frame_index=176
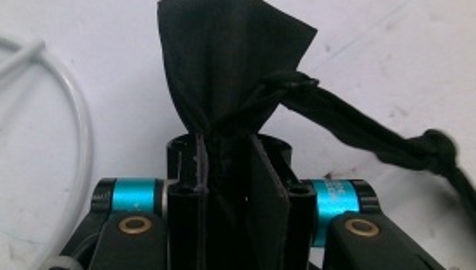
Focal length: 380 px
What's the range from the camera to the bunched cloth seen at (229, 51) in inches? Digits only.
3.7
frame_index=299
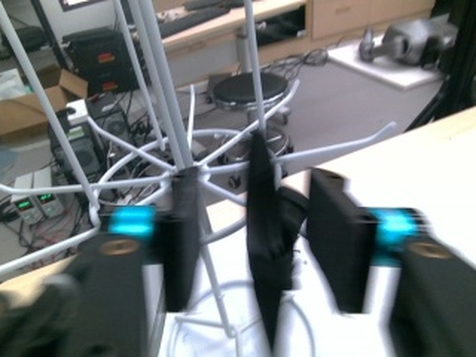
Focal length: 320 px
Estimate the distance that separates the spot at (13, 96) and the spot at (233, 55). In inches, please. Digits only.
56.4
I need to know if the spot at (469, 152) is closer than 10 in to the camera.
no
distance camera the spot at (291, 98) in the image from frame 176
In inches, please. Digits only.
3.7
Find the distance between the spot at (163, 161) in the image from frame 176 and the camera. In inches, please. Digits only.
6.0
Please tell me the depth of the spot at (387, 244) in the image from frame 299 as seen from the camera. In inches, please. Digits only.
2.9
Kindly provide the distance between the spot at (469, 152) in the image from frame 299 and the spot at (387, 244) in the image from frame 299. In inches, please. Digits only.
20.4
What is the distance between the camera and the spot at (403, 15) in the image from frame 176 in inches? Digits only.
7.1
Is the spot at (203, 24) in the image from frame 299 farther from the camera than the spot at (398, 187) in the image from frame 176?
yes
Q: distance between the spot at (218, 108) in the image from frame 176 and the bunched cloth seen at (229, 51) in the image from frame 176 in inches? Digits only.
0.6
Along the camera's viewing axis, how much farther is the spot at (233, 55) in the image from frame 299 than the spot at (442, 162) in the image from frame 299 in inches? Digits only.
56.9
